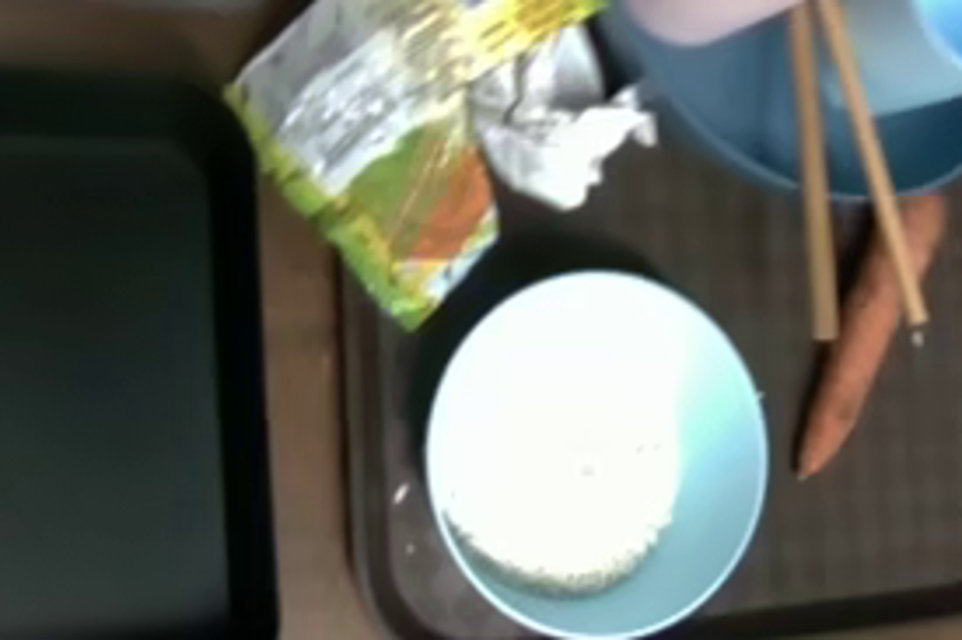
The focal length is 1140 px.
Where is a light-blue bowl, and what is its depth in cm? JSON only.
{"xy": [596, 323], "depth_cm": 39.6}
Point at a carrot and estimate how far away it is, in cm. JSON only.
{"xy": [876, 295], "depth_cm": 44.8}
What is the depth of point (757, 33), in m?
0.46
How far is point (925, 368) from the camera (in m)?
0.48
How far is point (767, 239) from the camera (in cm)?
45.5
